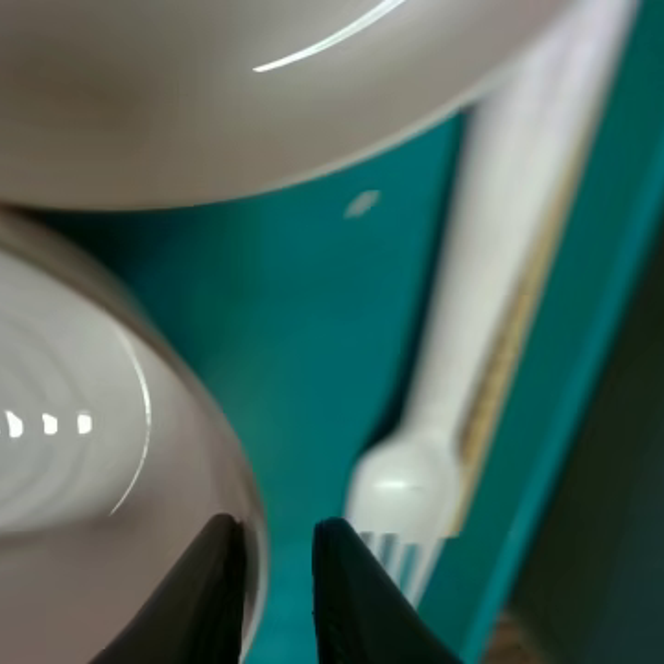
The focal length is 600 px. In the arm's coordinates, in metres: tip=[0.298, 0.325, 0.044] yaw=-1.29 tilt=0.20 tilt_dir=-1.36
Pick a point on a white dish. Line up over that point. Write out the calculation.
White dish: at (100, 104)
Where the gripper would land: (238, 405)
Gap right in the picture ≈ -0.023 m
Gap up in the picture ≈ 0.063 m
Picture right, in the arm's axes = (cos(yaw), sin(yaw)) = (cos(-1.29), sin(-1.29)) = (0.277, -0.961)
Picture up, in the arm's axes = (-sin(yaw), cos(yaw)) = (0.961, 0.277)
Move = gap right * picture right + gap up * picture up = -0.023 * (0.277, -0.961) + 0.063 * (0.961, 0.277) = (0.054, 0.040) m
Target = tip + move = (0.298, 0.325) + (0.054, 0.040) = (0.352, 0.365) m
Distance to move = sqrt(0.054^2 + 0.040^2) = 0.067 m
Lined up to begin with (within 0.02 m)? 0.067 >= 0.02, so no
